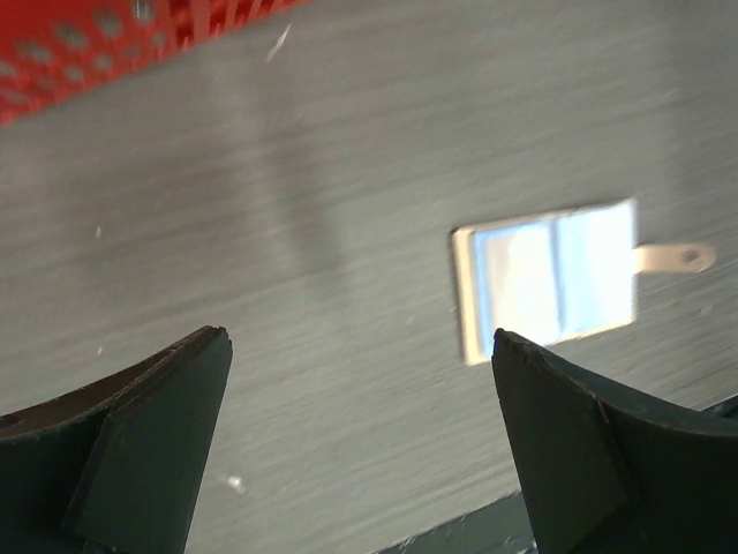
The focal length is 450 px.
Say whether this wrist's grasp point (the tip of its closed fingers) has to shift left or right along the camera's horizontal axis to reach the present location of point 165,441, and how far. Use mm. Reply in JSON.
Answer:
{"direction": "left", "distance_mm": 43}

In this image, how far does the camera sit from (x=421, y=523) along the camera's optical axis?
36.0cm

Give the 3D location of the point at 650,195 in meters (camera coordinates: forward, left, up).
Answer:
(0.374, -0.234, 0.070)

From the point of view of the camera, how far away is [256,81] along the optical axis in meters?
0.281

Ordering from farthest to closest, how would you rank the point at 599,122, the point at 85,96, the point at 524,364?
the point at 599,122, the point at 85,96, the point at 524,364

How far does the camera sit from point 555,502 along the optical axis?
100 mm

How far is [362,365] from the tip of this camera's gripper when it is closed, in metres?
0.183

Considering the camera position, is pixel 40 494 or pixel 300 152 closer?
pixel 40 494

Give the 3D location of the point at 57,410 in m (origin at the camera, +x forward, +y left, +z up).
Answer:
(0.079, 0.055, -0.023)

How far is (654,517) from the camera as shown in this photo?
0.067 metres

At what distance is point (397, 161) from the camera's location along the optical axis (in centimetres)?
31.2

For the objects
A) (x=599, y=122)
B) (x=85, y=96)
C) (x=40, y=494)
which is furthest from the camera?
(x=599, y=122)

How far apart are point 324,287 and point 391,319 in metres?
0.054

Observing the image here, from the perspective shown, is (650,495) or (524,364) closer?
(650,495)

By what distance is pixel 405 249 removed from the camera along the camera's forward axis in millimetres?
323

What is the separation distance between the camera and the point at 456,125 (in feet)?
1.049

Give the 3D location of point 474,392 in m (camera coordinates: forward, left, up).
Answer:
(0.355, -0.082, -0.089)

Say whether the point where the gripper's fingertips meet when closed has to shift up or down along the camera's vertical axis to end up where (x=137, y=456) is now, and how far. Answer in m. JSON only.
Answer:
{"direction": "down", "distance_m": 0.017}

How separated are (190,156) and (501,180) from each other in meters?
0.215

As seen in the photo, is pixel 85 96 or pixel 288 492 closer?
pixel 85 96

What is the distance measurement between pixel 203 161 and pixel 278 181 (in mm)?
47

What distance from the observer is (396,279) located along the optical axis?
0.324 m

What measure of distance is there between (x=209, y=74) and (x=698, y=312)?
44.5 centimetres

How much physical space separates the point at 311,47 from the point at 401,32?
0.204ft

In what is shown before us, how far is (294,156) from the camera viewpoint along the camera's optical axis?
0.293m

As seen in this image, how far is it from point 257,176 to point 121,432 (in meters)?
0.228

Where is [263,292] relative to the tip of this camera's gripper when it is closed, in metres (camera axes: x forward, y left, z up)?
(0.151, 0.067, 0.010)
